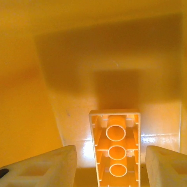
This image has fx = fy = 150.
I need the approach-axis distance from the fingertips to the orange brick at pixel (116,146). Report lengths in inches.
0.4
